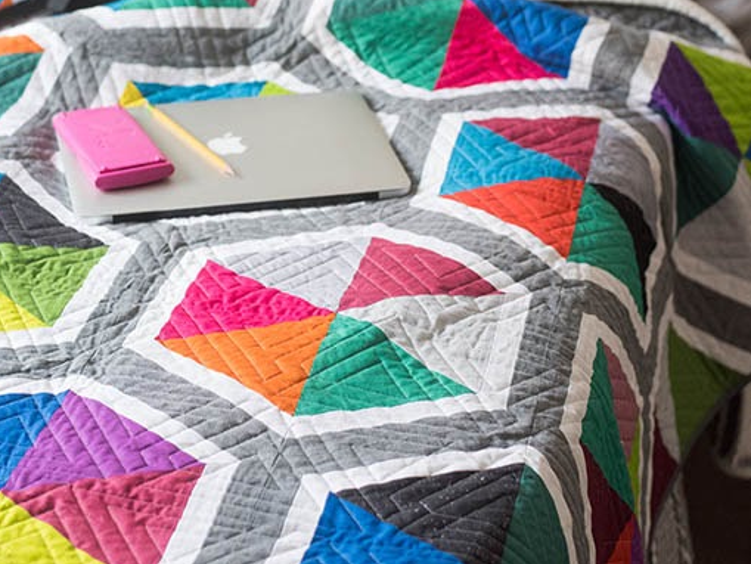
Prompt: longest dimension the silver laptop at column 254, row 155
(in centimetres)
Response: 33.6 cm.

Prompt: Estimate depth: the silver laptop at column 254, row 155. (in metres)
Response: 2.356 m.

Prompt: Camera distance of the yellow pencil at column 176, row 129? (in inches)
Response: 94.2 in.

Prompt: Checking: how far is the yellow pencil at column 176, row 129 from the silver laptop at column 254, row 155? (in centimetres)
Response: 9.5 cm.

